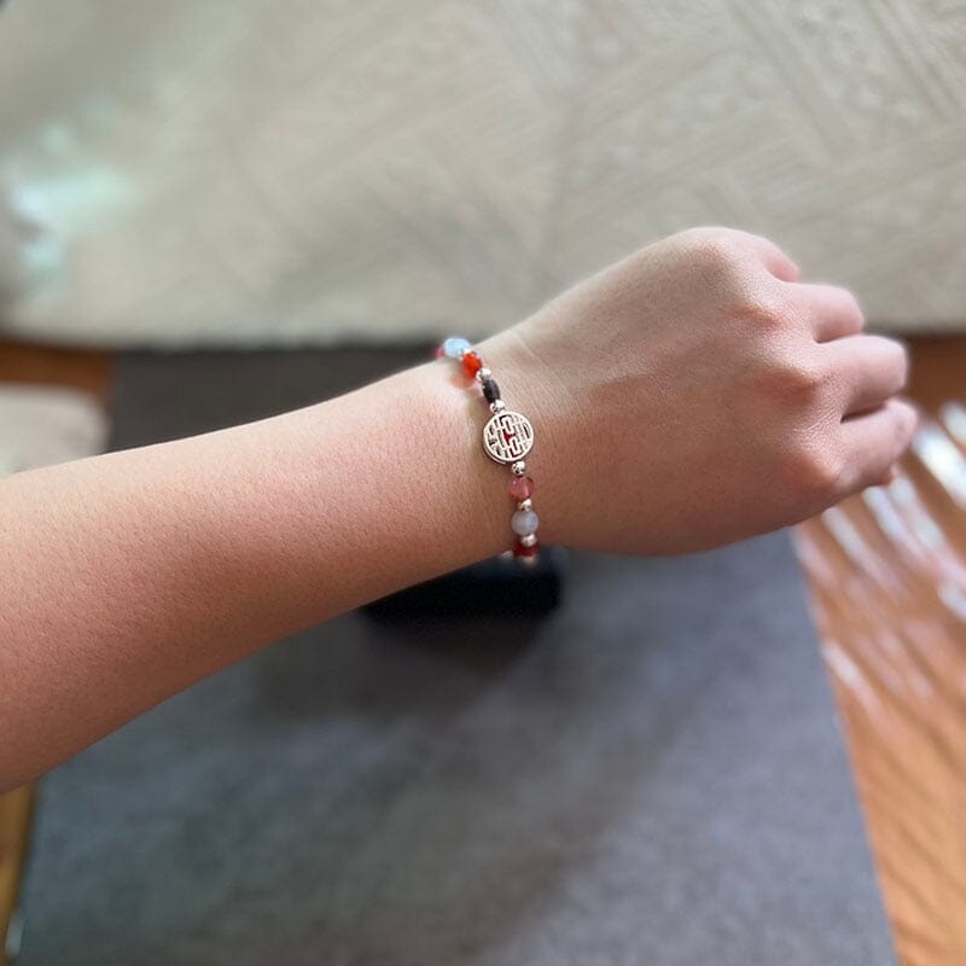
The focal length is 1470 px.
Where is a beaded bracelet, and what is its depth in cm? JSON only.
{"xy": [504, 446], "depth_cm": 36.4}
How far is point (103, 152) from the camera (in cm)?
48.6
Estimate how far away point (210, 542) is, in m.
0.344
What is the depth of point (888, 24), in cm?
41.8
